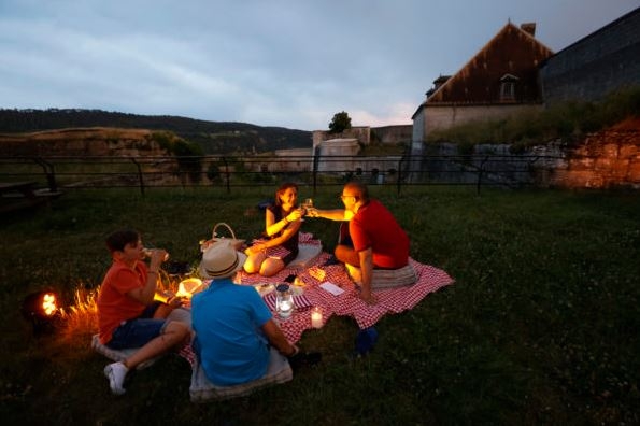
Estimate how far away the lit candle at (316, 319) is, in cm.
393.2
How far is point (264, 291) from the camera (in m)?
4.588
